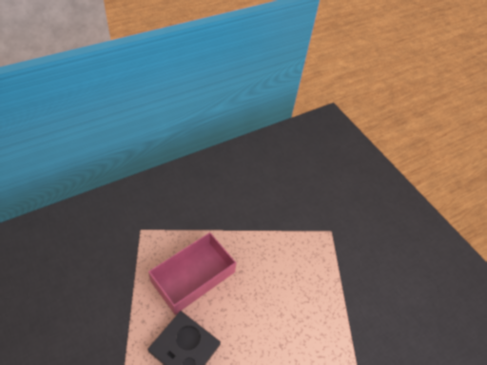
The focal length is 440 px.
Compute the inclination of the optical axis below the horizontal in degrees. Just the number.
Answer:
52
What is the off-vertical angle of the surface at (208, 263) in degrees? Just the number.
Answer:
90
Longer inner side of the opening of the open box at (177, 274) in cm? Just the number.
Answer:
12
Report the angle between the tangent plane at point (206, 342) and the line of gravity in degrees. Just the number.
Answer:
90
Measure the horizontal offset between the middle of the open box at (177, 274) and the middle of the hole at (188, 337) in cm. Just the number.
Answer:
11
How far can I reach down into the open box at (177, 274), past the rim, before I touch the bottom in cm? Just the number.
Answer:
4
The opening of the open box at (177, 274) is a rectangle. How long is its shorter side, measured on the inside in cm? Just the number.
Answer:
7
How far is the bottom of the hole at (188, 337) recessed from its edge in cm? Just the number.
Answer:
1
